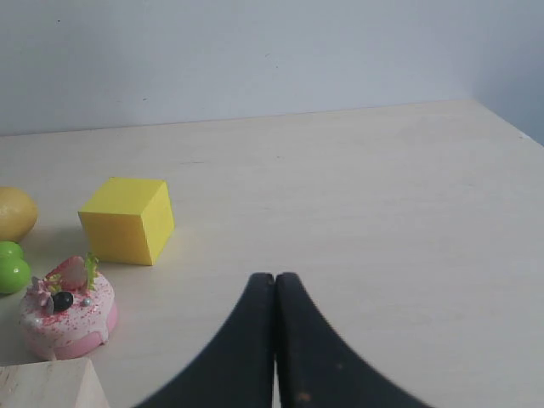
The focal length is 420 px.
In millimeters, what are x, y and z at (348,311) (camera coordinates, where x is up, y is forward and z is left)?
(-100, 339, -63)

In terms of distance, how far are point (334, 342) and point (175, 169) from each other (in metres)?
0.488

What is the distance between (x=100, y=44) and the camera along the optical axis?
60.0 centimetres

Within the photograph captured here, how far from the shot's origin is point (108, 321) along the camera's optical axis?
0.316 m

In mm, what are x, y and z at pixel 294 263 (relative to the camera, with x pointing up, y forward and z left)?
(-70, 388, -22)

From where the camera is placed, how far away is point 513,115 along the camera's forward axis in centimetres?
75.0

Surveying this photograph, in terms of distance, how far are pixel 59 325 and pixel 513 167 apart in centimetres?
52.0

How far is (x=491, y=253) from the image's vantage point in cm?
39.3

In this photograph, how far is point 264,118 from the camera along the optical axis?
0.680 meters

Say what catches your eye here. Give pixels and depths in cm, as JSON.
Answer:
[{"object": "yellow cube", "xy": [128, 219], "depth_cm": 36.1}]

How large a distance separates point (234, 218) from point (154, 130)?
0.898 ft

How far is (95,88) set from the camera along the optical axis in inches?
24.91

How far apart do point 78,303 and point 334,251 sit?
0.222 m

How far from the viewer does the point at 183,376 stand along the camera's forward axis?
0.069 metres

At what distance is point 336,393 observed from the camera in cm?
6.3

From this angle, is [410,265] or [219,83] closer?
[410,265]

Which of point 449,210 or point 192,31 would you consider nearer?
point 449,210
